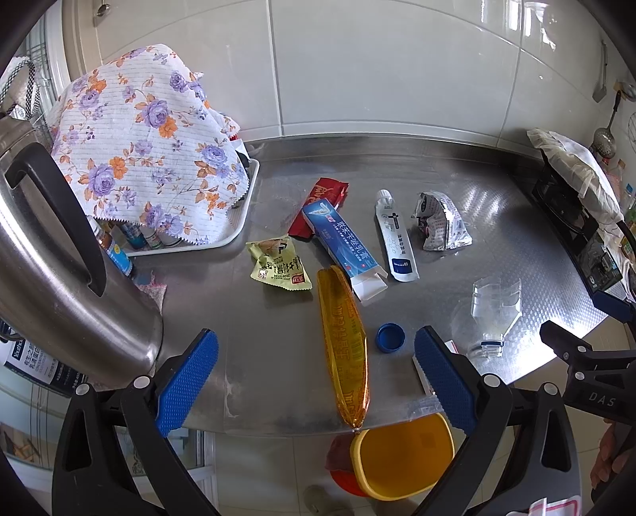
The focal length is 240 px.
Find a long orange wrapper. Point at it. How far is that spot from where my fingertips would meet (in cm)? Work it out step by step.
Where the fingertips would meet: pixel (316, 324), depth ≈ 13.1 cm
Long orange wrapper: pixel (345, 345), depth ≈ 23.1 cm
Ahead = object depth - fingertip depth = 23.1 - 13.1 = 10.0 cm
Right of the fingertips ≈ 2.9 cm
Down from the fingertips ≈ 5.0 cm
Straight-line distance = √(ahead² + right² + down²) = √(10.0² + 2.9² + 5.0²) = 11.6 cm
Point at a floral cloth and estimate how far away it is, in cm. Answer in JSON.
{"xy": [147, 143], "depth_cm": 27.0}
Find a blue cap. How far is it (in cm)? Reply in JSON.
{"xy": [390, 337], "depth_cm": 24.8}
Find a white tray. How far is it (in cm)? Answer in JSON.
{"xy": [239, 228], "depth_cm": 34.6}
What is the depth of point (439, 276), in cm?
30.1
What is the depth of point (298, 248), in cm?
34.1
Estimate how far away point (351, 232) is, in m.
0.310
